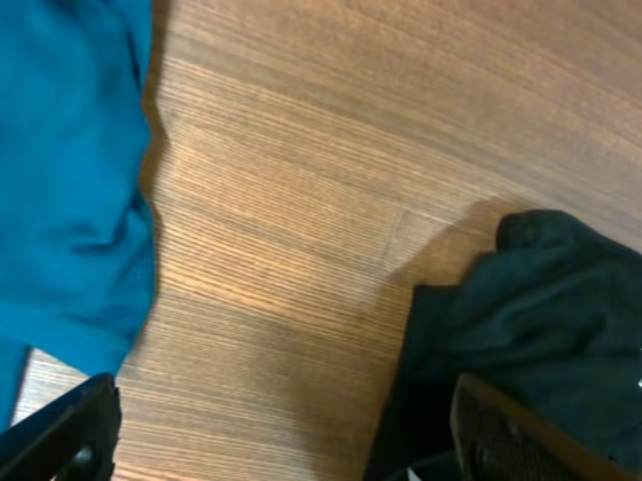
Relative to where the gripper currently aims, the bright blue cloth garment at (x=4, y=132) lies 136 mm left and 28 mm up.
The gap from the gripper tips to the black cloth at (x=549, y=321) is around 247 mm.
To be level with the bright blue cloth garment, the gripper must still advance 137 mm.
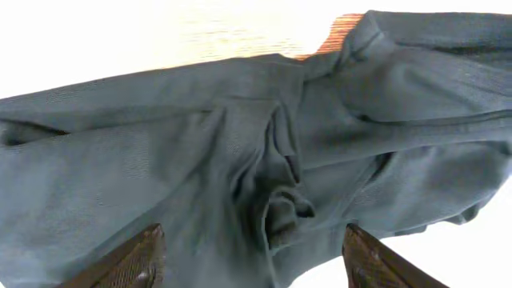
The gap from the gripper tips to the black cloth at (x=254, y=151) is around 83 mm.
